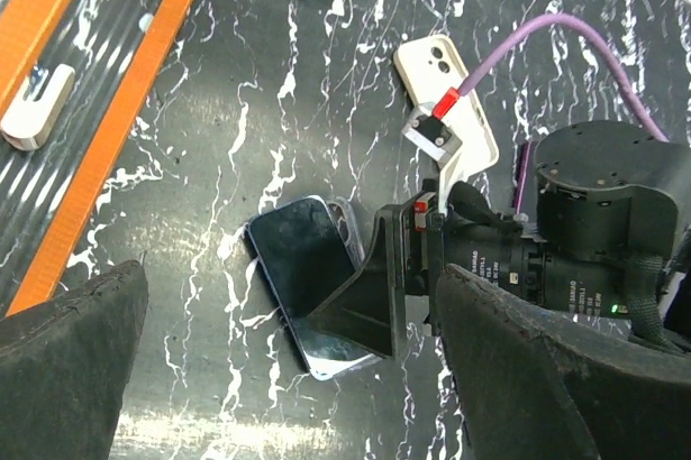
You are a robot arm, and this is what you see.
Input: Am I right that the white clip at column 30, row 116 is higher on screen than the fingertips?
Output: Yes.
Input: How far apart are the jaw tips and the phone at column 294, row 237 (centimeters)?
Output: That's about 26.0 cm.
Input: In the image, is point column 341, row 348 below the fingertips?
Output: Yes.
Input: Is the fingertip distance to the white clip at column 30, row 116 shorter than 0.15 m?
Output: no
